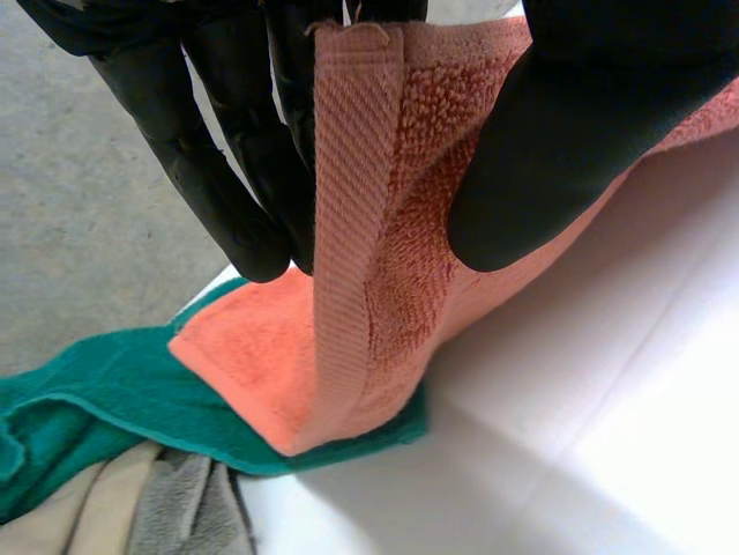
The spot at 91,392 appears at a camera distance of 28.6 cm.
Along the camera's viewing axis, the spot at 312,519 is 23.7 cm out.
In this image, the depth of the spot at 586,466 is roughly 18.4 cm.
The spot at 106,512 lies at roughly 25.4 cm from the camera.
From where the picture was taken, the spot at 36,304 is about 51.5 cm away.
